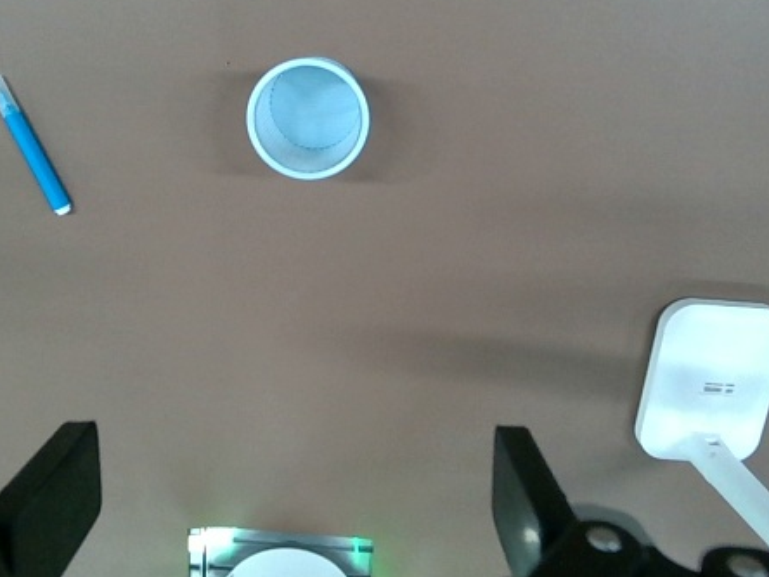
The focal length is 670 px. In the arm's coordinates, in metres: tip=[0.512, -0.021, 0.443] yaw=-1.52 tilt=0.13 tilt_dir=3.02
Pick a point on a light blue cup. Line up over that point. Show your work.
Light blue cup: at (307, 116)
Going straight down, the gripper lands at: (339, 166)
Gap right in the picture ≈ -0.030 m
Gap up in the picture ≈ 0.028 m
Picture right, in the arm's axes = (cos(yaw), sin(yaw)) = (cos(-1.52), sin(-1.52)) = (0.051, -0.999)
Picture up, in the arm's axes = (-sin(yaw), cos(yaw)) = (0.999, 0.051)
Move = gap right × picture right + gap up × picture up = -0.030 × (0.051, -0.999) + 0.028 × (0.999, 0.051) = (0.026, 0.031) m
New position = tip + move = (0.512, -0.021) + (0.026, 0.031) = (0.538, 0.010) m
Distance to move = √(0.026² + 0.031²) = 0.040 m
Lined up before moving (within 0.02 m)? 0.040 ≥ 0.02, so no
